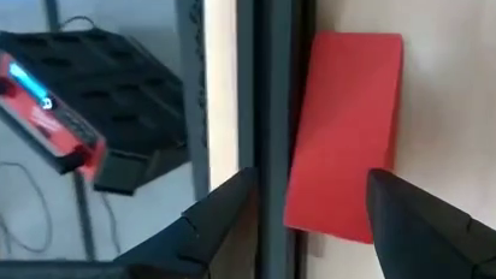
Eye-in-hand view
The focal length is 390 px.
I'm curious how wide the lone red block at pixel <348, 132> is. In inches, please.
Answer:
1.1in
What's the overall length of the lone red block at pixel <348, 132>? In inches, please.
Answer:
2.4in
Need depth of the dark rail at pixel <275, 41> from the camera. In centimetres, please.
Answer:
12.0cm
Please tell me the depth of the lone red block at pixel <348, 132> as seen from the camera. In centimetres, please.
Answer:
11.8cm
